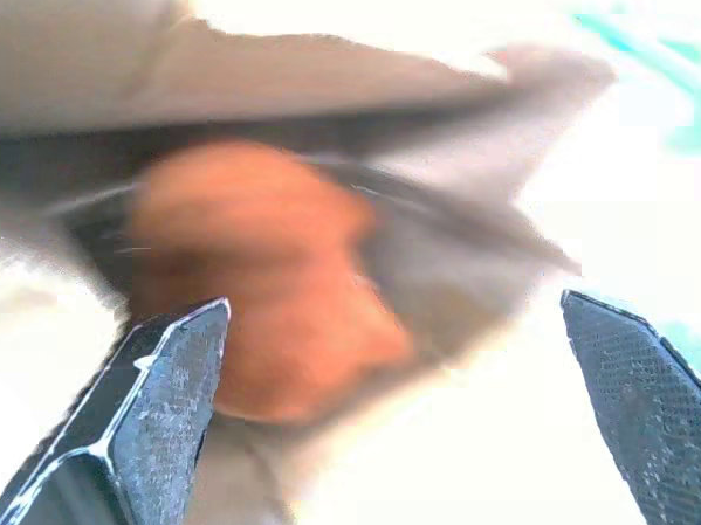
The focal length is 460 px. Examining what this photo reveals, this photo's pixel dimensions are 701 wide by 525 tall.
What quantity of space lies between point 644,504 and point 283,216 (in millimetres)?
103

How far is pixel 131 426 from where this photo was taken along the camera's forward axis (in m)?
0.061

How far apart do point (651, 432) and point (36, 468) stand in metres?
0.088

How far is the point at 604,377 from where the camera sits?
0.087 m

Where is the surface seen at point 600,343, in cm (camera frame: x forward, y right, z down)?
(8.9, 4.8, 1.6)

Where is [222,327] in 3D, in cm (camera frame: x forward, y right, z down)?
(9.8, -2.7, 1.4)

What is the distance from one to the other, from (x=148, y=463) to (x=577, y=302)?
8.6cm

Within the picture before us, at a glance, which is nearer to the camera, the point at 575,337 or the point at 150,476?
the point at 150,476

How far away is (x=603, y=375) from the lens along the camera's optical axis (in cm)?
8.8

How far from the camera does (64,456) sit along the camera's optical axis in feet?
0.182

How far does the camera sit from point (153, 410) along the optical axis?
67 millimetres

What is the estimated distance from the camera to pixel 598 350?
0.090 meters

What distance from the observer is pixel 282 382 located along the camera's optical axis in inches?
4.82

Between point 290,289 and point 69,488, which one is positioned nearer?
point 69,488

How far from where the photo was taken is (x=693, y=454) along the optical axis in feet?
0.214

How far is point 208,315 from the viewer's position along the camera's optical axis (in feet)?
0.297

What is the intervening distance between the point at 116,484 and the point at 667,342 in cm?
8.3

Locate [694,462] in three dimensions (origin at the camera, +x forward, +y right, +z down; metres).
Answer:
(0.065, 0.049, 0.028)

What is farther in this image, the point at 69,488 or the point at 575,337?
the point at 575,337

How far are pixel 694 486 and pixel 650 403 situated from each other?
1.2 centimetres
